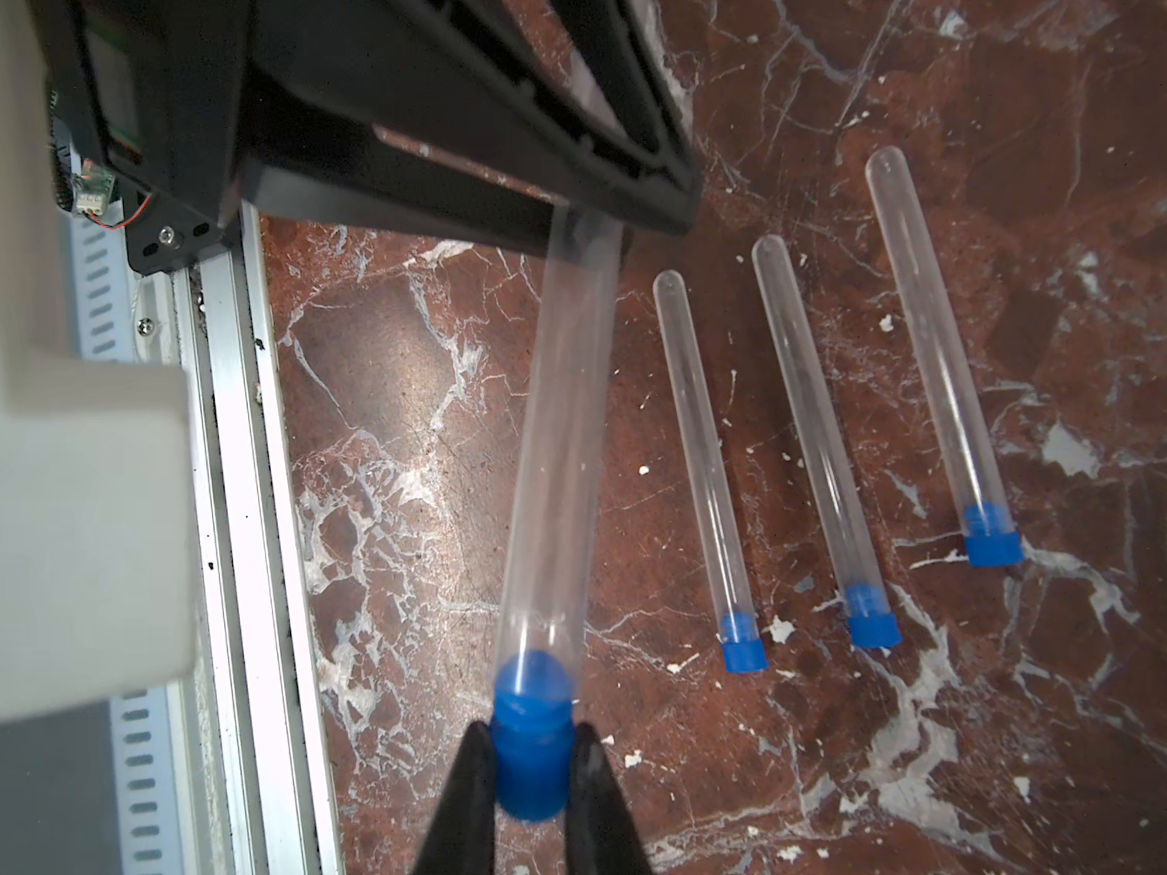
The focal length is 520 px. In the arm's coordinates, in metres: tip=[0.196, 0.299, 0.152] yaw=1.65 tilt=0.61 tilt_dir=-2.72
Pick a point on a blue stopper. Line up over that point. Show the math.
Blue stopper: pixel (529, 702)
Where the gripper would land: (528, 744)
Offset right in the image ≈ 0.002 m
Offset up in the image ≈ 0.010 m
Image right, in the arm's axes = (cos(yaw), sin(yaw)) = (cos(1.65), sin(1.65)) = (-0.079, 0.997)
Image up, in the arm's axes = (-sin(yaw), cos(yaw)) = (-0.997, -0.079)
Move = offset right × image right + offset up × image up = 0.002 × (-0.079, 0.997) + 0.010 × (-0.997, -0.079) = (-0.010, 0.001) m
Target = tip + move = (0.196, 0.299) + (-0.010, 0.001) = (0.186, 0.300) m
Distance to move = √((-0.010)² + 0.001²) = 0.010 m
Already lined up (within 0.02 m)? 0.010 < 0.02, so yes
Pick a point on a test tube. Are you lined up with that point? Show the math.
Test tube: pixel (991, 538)
Where the gripper would land: (528, 744)
Offset right in the image ≈ 0.144 m
Offset up in the image ≈ 0.032 m
Image right, in the arm's axes = (cos(yaw), sin(yaw)) = (cos(1.65), sin(1.65)) = (-0.079, 0.997)
Image up, in the arm's axes = (-sin(yaw), cos(yaw)) = (-0.997, -0.079)
Move = offset right × image right + offset up × image up = 0.144 × (-0.079, 0.997) + 0.032 × (-0.997, -0.079) = (-0.043, 0.141) m
Target = tip + move = (0.196, 0.299) + (-0.043, 0.141) = (0.153, 0.440) m
Distance to move = √((-0.043)² + 0.141²) = 0.147 m
Lined up (within 0.02 m)? 0.147 ≥ 0.02, so no
